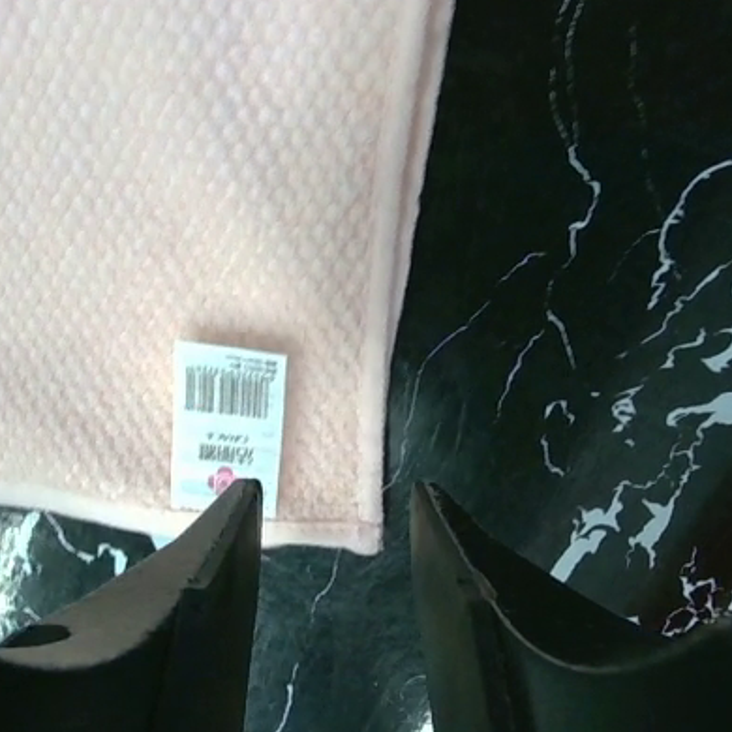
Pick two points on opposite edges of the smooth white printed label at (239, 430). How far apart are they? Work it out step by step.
Actual span ≈ 3.1 cm
Edges: (174, 425), (282, 434)
Span in the image = sqrt((282 - 174)^2 + (434 - 425)^2) = 108 px
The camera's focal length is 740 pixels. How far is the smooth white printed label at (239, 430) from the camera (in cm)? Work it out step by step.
Depth = focal length * actual span / span in the image = 740 * 3.1 / 108 = 21.2 cm
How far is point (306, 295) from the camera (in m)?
0.190
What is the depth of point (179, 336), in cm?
20.1
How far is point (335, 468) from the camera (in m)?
0.207
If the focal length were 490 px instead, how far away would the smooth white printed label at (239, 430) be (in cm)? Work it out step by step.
Depth = focal length * actual span / span in the image = 490 * 3.1 / 108 = 14.1 cm
